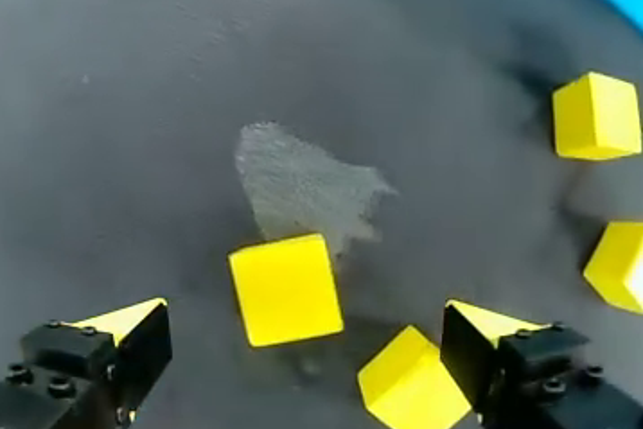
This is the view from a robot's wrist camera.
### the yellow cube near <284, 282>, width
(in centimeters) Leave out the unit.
3

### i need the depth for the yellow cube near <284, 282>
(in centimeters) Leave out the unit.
11

